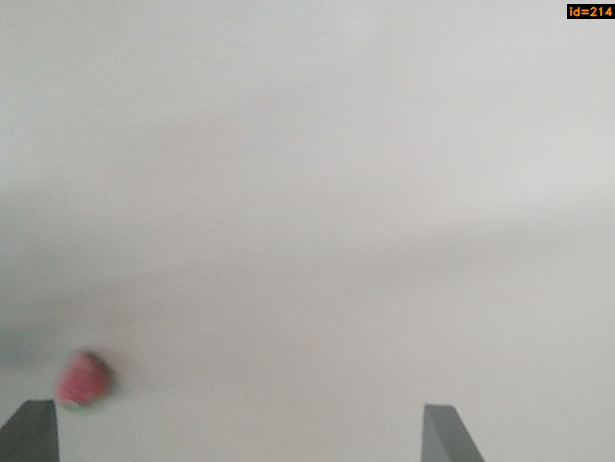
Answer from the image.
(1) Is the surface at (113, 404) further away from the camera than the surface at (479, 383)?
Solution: yep
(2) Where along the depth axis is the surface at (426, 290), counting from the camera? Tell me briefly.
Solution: The distance from the camera to the surface at (426, 290) is 32.8 centimeters.
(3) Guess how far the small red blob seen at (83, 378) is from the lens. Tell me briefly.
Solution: The camera is separated from the small red blob seen at (83, 378) by 40.4 centimeters.
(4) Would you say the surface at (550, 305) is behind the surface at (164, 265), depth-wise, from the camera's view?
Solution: nope
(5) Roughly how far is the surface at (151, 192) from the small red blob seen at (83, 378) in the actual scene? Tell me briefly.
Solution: The surface at (151, 192) and the small red blob seen at (83, 378) are 13.9 centimeters apart.
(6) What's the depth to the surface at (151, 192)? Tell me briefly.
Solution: The estimated depth of the surface at (151, 192) from the camera is 35.5 centimeters.
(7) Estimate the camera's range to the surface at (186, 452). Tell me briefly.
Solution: Along the camera's viewing axis, the surface at (186, 452) is 41.0 centimeters out.
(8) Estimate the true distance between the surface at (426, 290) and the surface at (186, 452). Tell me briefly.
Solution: The distance from the surface at (426, 290) to the surface at (186, 452) is 19.8 centimeters.
